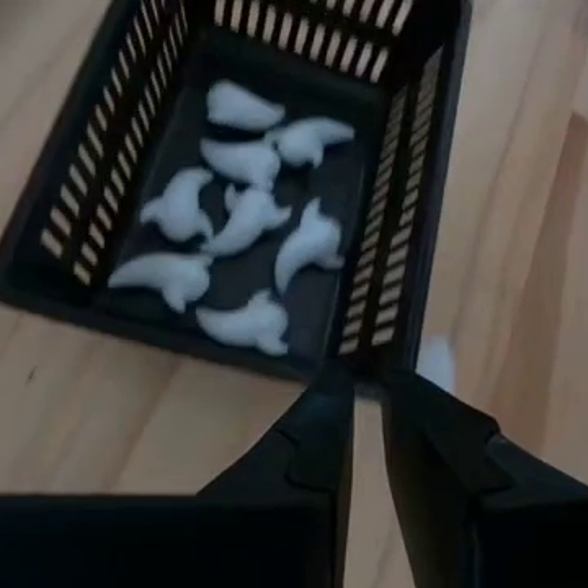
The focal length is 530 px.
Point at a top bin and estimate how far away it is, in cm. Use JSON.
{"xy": [353, 59], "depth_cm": 22.2}
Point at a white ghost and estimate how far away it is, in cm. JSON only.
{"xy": [169, 271], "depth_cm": 18.3}
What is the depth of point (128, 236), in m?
0.189
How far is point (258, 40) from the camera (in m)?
0.222
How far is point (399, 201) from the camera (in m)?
0.184
